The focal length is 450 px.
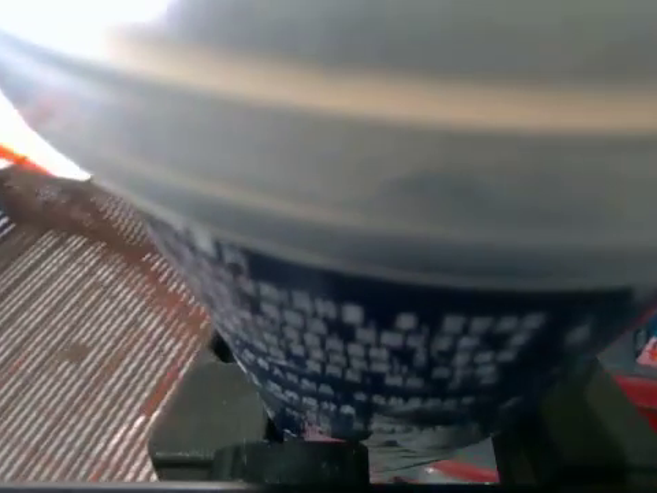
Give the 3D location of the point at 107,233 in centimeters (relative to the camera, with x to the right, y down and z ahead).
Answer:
(-27.5, -1.6, 56.6)

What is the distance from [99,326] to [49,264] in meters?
0.119

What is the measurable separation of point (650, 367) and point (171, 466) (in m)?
0.809

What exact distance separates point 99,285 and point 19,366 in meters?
0.111

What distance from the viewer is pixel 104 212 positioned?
56.1 centimetres

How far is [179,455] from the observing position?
2.83 inches

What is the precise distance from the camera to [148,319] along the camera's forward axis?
49.1cm

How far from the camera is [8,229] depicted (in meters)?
0.577

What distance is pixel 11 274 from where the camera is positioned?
539 millimetres

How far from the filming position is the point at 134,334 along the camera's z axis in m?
0.482

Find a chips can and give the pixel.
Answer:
[382,329]

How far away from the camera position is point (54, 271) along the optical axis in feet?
1.771

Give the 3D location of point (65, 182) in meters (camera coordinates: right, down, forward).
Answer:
(-0.321, -0.078, 0.556)

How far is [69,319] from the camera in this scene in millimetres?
500

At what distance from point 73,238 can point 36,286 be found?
2.82 inches
